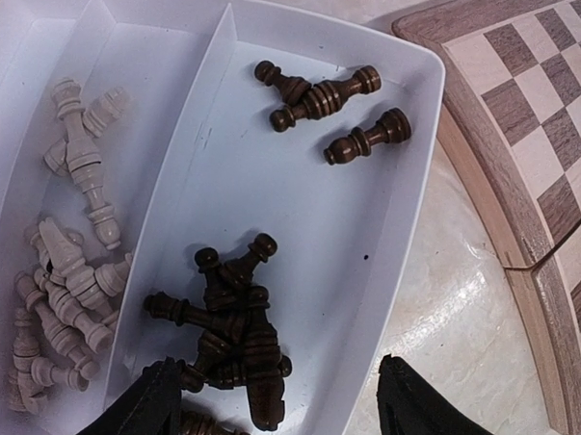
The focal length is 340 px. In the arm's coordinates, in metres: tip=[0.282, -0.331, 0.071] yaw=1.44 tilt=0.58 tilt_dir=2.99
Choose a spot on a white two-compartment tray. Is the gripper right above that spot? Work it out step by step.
White two-compartment tray: pixel (200, 172)
Spot straight below the gripper: (276, 341)
Offset right in the image ≈ -0.034 m
Offset up in the image ≈ 0.076 m
Image right, in the arm's axes = (cos(yaw), sin(yaw)) = (cos(1.44), sin(1.44)) = (0.130, 0.991)
Image up, in the arm's axes = (-sin(yaw), cos(yaw)) = (-0.991, 0.130)
Move = offset right · image right + offset up · image up = -0.034 · (0.130, 0.991) + 0.076 · (-0.991, 0.130) = (-0.080, -0.024) m
Goal = tip + move = (0.282, -0.331) + (-0.080, -0.024) = (0.202, -0.355) m
Length of the move = √((-0.080)² + (-0.024)²) = 0.084 m
Lined up (within 0.02 m)? 0.084 ≥ 0.02, so no
